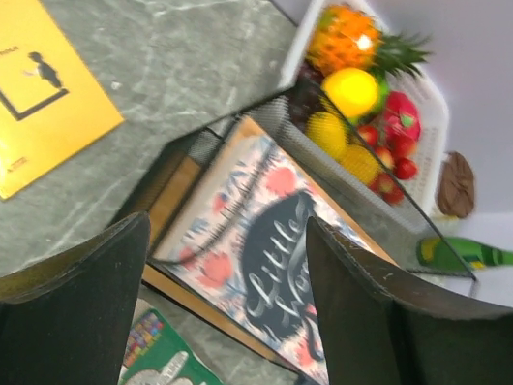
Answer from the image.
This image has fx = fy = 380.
distance gripper fingertips→the green book at (164, 375)?
about 0.330 m
